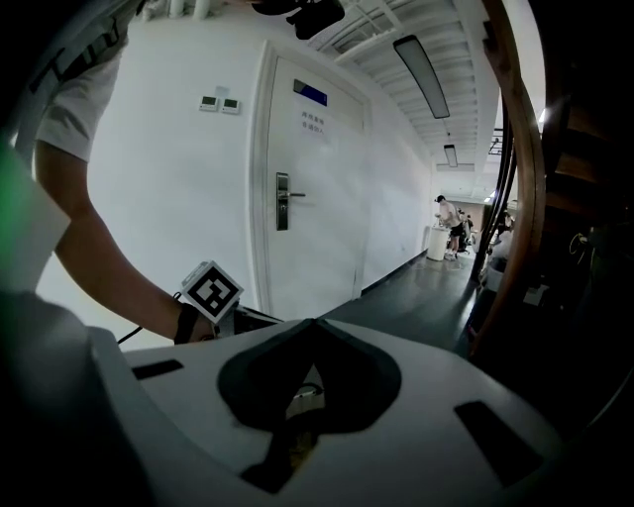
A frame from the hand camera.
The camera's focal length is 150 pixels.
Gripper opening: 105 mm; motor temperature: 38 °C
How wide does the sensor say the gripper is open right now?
105 mm
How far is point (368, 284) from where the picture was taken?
168.5 cm.
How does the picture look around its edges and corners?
Dark, with fisheye distortion
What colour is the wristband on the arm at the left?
Black
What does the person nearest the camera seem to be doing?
They seem to be holding or moving a device with a patterned marker cube on it in a hallway.
